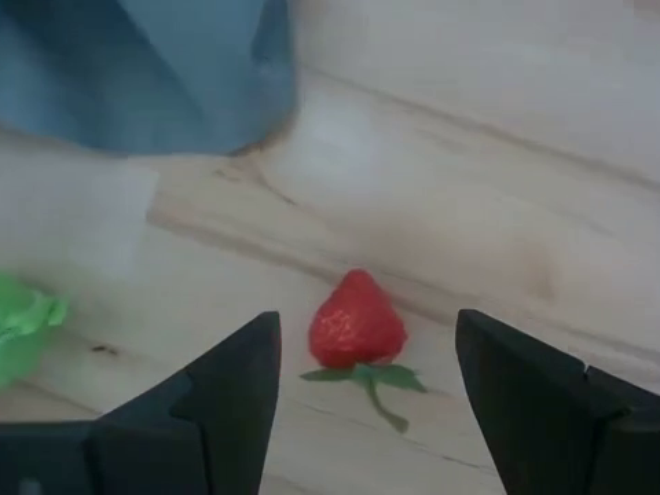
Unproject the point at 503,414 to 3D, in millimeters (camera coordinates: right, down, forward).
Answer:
(33, 31, 83)

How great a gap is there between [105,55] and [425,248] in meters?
0.141

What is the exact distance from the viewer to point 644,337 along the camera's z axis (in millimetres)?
159

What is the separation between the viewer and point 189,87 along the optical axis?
0.490 ft

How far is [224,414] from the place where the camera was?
0.216 feet

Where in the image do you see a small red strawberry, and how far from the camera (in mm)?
[354,323], 141 mm

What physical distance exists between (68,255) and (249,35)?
11.2 cm

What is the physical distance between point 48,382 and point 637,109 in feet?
0.807

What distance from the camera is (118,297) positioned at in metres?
0.173

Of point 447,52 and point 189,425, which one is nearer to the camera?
point 189,425

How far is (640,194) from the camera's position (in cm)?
15.9

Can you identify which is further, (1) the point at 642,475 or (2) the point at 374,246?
(2) the point at 374,246

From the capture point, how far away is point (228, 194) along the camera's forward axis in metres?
0.170

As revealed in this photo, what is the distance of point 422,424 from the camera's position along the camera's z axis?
0.540 ft

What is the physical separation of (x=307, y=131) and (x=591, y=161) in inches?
4.10

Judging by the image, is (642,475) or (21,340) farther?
(21,340)

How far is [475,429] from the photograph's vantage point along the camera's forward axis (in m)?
0.163

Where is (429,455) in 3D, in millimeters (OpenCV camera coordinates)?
(37, 77, 165)
